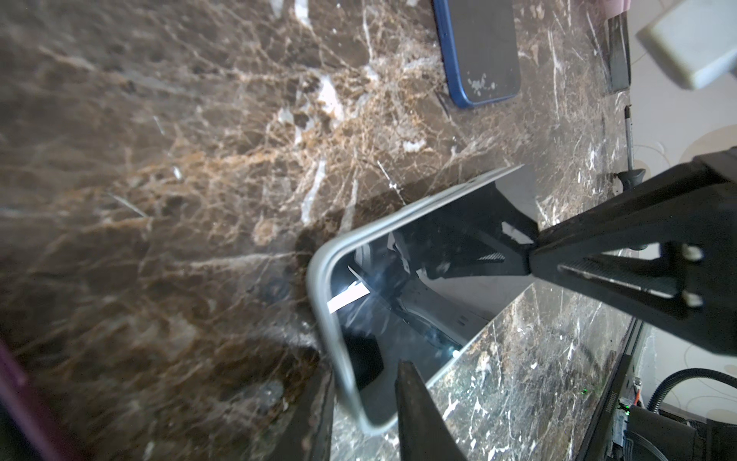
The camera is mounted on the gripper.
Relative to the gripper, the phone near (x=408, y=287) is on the right.
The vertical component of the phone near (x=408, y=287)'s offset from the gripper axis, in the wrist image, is two centimetres up.
